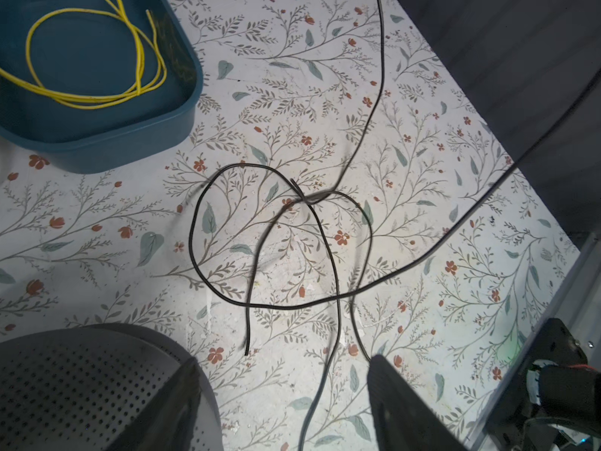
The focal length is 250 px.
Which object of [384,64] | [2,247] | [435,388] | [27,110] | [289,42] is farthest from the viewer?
[384,64]

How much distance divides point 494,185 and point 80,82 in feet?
1.87

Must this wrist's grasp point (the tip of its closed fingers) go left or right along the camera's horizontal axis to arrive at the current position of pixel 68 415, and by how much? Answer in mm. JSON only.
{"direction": "left", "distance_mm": 128}

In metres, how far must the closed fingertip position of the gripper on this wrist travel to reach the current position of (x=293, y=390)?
0.18

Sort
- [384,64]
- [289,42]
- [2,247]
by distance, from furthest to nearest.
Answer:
[384,64] > [289,42] > [2,247]

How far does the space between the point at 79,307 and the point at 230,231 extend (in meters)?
0.14

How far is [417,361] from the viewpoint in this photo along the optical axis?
301mm

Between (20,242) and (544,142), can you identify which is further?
(544,142)

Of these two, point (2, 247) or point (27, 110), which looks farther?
point (27, 110)

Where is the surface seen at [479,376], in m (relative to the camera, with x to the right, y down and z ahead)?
(0.218, 0.173, 0.325)

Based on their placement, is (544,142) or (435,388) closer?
(435,388)

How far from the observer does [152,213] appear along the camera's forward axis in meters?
0.24

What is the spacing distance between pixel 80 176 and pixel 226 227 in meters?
0.14

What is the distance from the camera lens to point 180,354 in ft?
0.72

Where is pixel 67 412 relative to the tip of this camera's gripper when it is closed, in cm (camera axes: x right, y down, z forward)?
(-13.0, 5.2, 4.6)

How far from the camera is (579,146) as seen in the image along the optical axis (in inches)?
17.67

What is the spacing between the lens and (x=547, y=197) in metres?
0.52

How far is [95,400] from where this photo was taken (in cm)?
14.3

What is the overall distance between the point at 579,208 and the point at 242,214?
603 mm

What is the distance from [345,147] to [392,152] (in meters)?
0.08

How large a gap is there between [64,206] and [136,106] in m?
0.12

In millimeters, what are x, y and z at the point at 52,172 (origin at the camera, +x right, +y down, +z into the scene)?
(-233, -47, 221)

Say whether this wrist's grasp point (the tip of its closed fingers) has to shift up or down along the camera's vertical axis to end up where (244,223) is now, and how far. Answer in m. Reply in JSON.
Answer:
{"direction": "up", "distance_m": 0.053}

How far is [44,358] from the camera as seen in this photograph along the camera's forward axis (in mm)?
140

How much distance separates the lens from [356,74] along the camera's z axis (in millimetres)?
396

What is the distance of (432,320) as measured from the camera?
0.32 metres

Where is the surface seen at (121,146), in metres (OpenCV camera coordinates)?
(-0.152, -0.062, 0.203)
